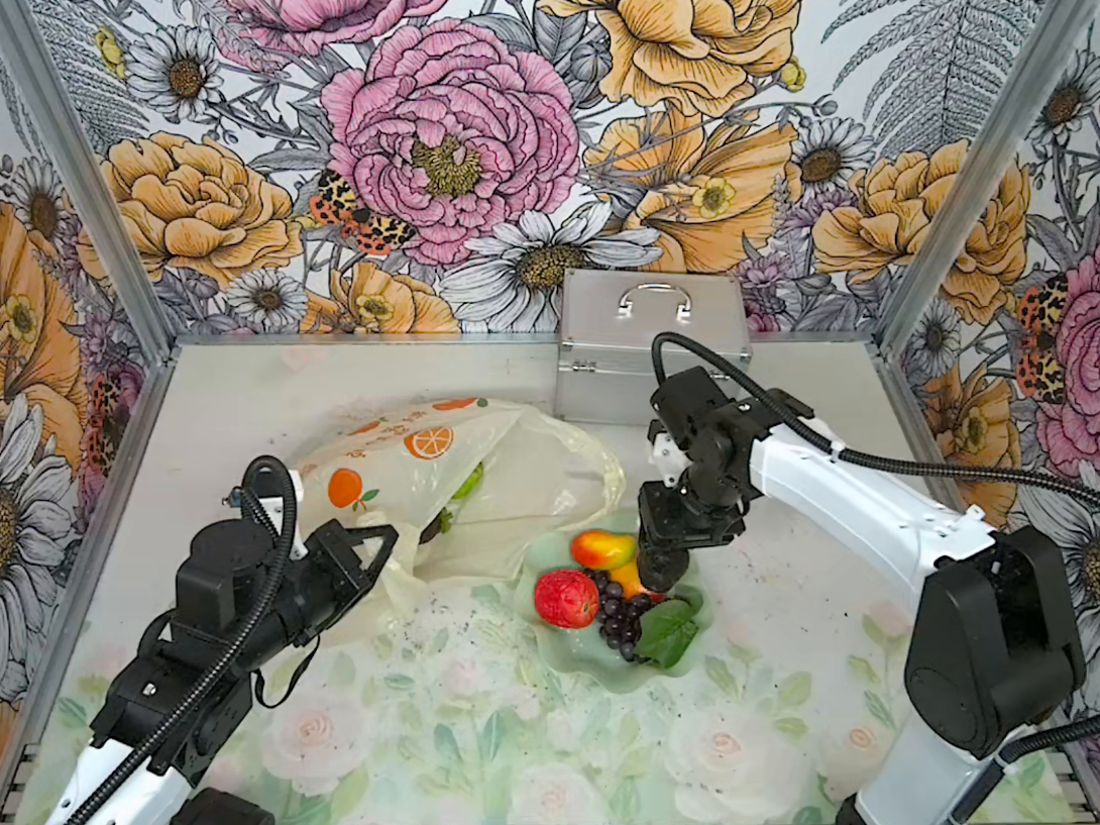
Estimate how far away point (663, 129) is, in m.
1.016
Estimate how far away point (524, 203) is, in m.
1.100
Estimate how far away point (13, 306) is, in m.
0.906
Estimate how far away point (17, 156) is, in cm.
92.7
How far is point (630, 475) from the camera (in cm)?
90.1
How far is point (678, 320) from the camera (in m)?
1.064
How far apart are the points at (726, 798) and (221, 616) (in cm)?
57.8
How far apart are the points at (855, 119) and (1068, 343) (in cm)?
38.0
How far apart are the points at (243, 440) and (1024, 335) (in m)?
1.061
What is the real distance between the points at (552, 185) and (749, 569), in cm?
58.1
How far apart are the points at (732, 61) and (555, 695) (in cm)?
79.4
